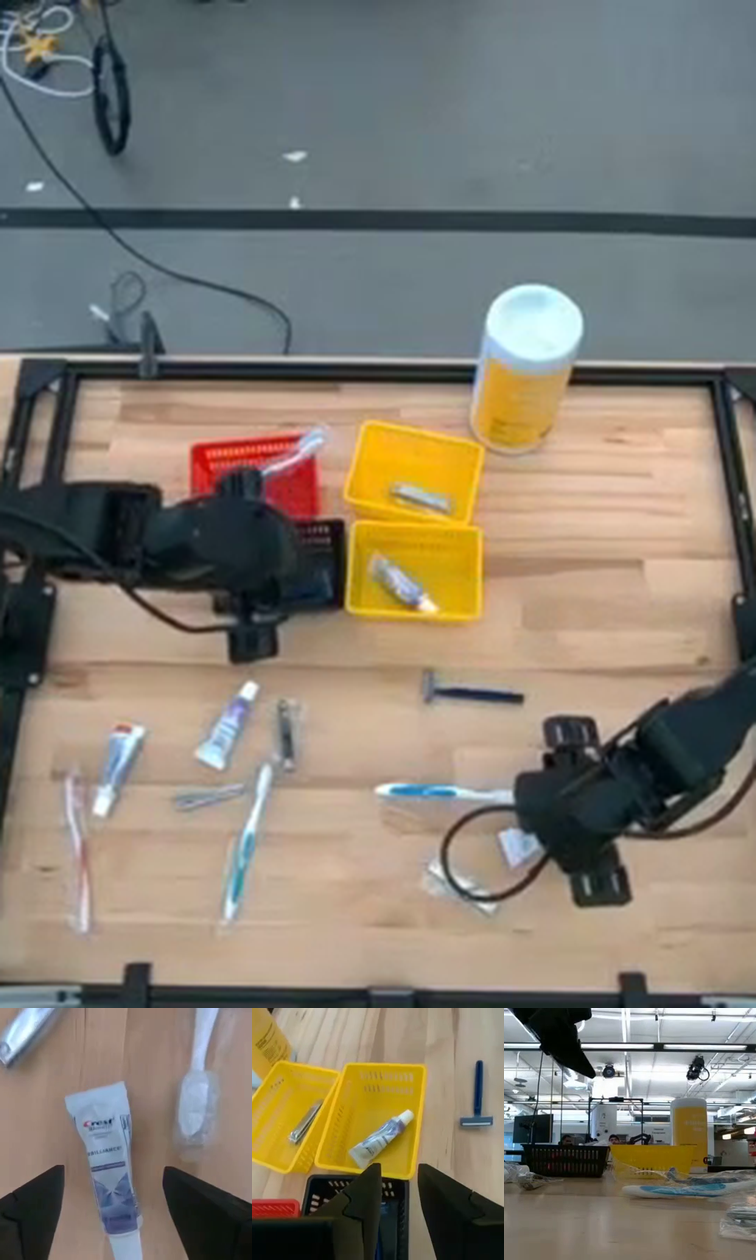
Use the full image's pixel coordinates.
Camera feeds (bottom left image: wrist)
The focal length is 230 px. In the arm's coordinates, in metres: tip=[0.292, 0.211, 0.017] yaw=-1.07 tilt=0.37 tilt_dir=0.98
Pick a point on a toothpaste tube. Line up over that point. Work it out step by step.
Toothpaste tube: pixel (108, 1174)
Where the gripper would land: (119, 1171)
Gap right in the picture ≈ -0.006 m
Gap up in the picture ≈ -0.002 m
Picture right, in the arm's axes = (cos(yaw), sin(yaw)) = (cos(-1.07), sin(-1.07)) = (0.480, -0.877)
Picture up, in the arm's axes = (-sin(yaw), cos(yaw)) = (0.877, 0.480)
Move = gap right × picture right + gap up × picture up = -0.006 × (0.480, -0.877) + (-0.002) × (0.877, 0.480) = (-0.005, 0.004) m
New position = tip + move = (0.292, 0.211) + (-0.005, 0.004) = (0.287, 0.215) m
Length of the move = √((-0.005)² + 0.004²) = 0.006 m
Lined up to begin with (within 0.02 m)? 0.006 < 0.02, so yes
